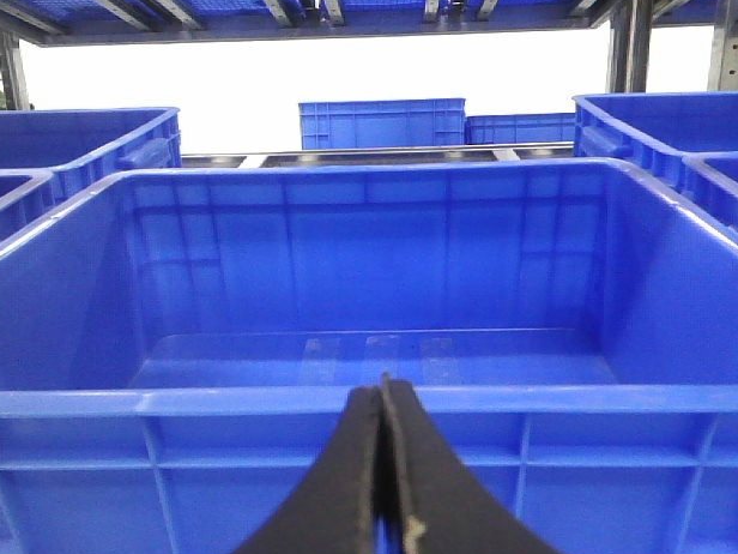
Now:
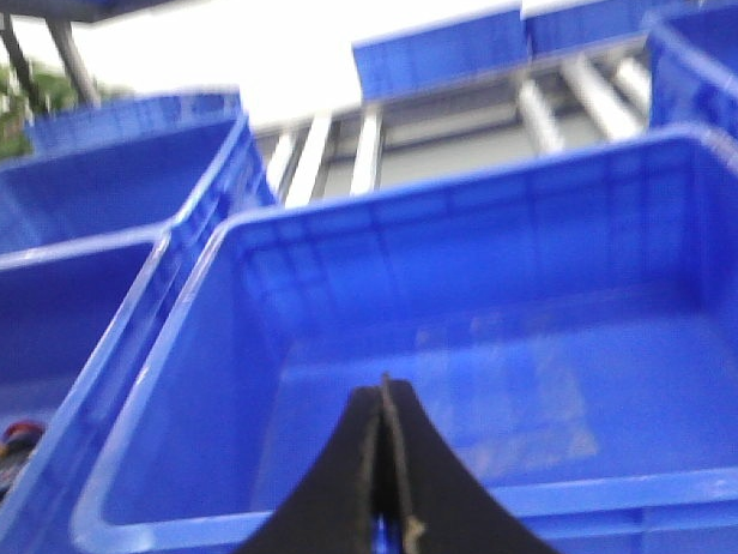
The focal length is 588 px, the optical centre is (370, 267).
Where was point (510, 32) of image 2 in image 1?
[452, 120]
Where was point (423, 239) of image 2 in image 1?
[332, 230]
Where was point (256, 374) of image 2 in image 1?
[115, 345]
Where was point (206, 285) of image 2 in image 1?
[76, 218]
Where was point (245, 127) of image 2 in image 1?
[172, 118]
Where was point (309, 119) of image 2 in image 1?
[242, 157]
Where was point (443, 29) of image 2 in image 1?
[391, 107]
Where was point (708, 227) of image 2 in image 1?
[615, 257]
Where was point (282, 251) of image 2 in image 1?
[177, 218]
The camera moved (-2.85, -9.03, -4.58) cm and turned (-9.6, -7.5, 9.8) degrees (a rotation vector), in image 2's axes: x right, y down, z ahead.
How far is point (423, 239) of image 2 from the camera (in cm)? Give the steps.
Match in image 1: (332, 230)
Lens distortion: small
Corrected for the turn = (332, 230) rotated by (9.6, 7.5, -9.8) degrees = (394, 130)
Disparity in y = 130 − 239 = -109 px
Pixels from centre = 130 − 267 = -137 px
Depth = (focal length × move down − pixels from centre × move ahead) ÷ disparity = (588 × (-9.03) − (-137) × (-4.58)) ÷ (-109) = (-5309.64 − 627.46) ÷ (-109) = -5937.1 ÷ (-109) = 54.5 cm
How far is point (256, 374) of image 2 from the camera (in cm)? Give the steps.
Match in image 1: (115, 345)
Lens distortion: small
Corrected for the turn = (115, 345) rotated by (9.6, 7.5, -9.8) degrees = (212, 279)
Disparity in y = 279 − 374 = -95 px
Pixels from centre = 279 − 267 = 12 px
Depth = (focal length × move down − pixels from centre × move ahead) ÷ disparity = (588 × (-9.03) − 12 × (-4.58)) ÷ (-95) = (-5309.64 − (-54.96)) ÷ (-95) = -5254.68 ÷ (-95) = 55.3 cm
